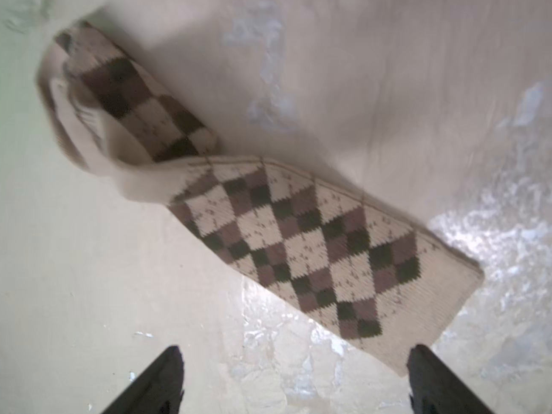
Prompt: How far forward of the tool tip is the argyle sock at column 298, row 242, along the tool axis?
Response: 0.073 meters.

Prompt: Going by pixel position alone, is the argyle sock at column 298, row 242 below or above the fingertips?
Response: Above.

